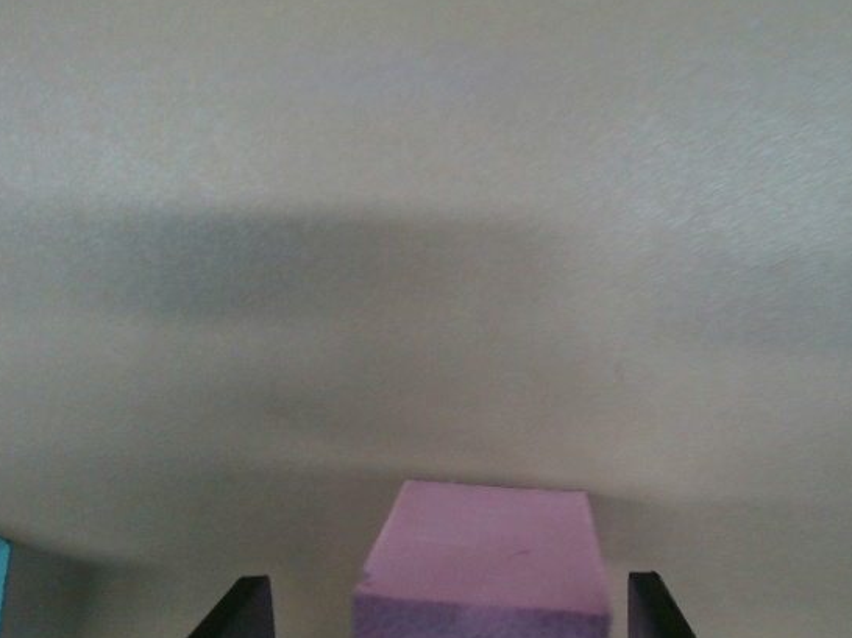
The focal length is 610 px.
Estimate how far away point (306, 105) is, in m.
0.175
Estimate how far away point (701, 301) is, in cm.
18.3
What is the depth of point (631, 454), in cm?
19.4
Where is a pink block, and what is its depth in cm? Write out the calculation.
Position in the image: (482, 606)
Edge pixels: (355, 606), (607, 606)
Apparent size = 607 − 355 = 252 px
True size ≈ 5.8 cm
Distance = focal length × true size / apparent size = 610 × 5.8 / 252 = 14.0 cm
